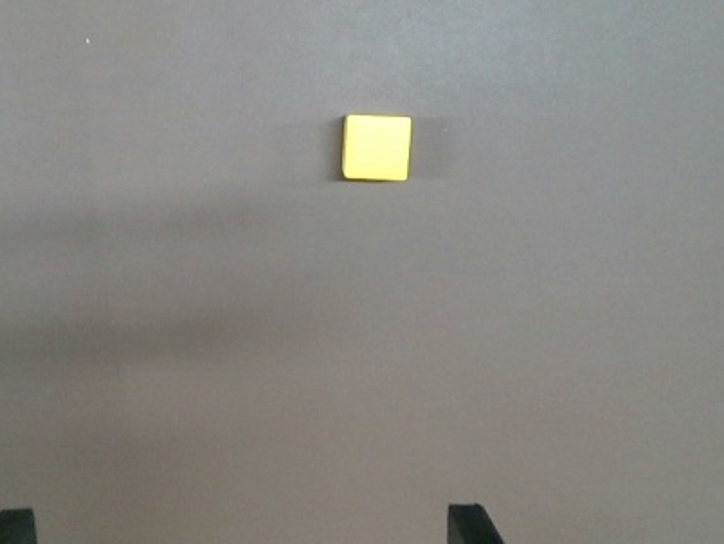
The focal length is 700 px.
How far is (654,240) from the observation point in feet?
2.08

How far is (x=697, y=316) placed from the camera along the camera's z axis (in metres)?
0.65

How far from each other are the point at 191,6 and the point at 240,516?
1.541 ft

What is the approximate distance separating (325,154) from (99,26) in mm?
217

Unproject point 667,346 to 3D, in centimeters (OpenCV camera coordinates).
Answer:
(27.2, 6.7, 65.6)

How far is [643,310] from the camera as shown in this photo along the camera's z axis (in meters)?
0.65

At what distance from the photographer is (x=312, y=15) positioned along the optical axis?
0.57m

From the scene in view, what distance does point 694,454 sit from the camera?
68.2cm

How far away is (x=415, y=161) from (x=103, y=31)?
0.28m

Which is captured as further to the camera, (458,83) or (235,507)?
(235,507)

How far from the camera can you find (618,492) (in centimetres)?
68.7

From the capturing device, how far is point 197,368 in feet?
2.08

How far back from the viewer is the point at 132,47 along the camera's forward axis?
0.57 meters

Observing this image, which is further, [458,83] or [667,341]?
[667,341]

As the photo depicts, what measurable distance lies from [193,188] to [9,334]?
0.727ft

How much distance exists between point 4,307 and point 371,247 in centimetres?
33.9

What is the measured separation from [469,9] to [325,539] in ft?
1.65

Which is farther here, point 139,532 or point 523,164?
point 139,532

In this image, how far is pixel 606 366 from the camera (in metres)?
0.66

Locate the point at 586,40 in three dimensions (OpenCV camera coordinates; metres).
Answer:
(0.183, -0.191, 0.591)

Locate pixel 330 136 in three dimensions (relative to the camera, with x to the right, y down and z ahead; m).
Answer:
(-0.028, -0.116, 0.594)
